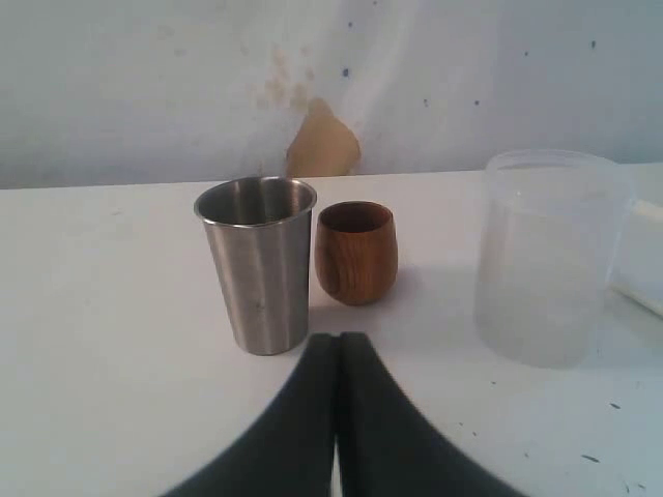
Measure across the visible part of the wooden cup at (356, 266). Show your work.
Actual span ≈ 9.3 cm
Edges: (356, 202), (356, 304)
Span in the image = 304 - 202 = 102 px
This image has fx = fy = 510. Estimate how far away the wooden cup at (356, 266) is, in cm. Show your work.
Depth = focal length * actual span / span in the image = 510 * 9.3 / 102 = 46.5 cm
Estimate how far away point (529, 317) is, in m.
0.365
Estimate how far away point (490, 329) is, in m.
0.399
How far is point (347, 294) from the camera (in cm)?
45.3
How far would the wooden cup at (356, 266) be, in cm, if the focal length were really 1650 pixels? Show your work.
Depth = focal length * actual span / span in the image = 1650 * 9.3 / 102 = 150.4 cm
